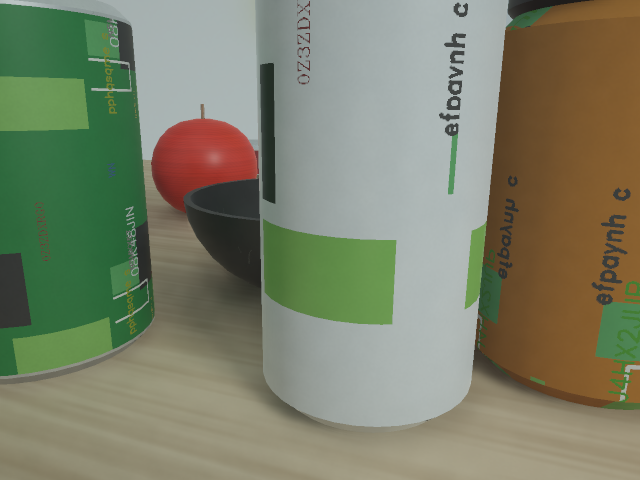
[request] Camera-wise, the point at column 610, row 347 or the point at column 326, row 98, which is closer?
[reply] The point at column 326, row 98, it seems.
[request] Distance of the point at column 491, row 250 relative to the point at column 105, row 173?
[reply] About 11.8 cm, straight-line.
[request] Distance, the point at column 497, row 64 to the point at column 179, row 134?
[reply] Around 26.4 cm, point to point.
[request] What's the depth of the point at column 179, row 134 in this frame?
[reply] Looks like 34.3 cm.
